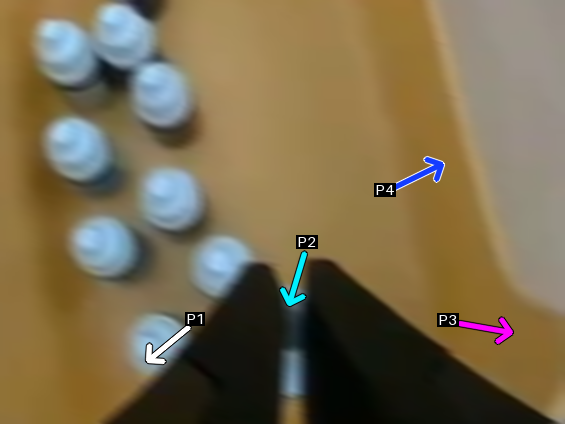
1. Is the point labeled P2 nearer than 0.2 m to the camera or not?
yes
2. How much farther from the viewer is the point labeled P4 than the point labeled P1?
0.048 m
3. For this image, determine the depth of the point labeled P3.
0.206 m
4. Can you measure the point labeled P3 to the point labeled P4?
0.066 m
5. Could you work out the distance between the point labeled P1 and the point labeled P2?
0.118 m
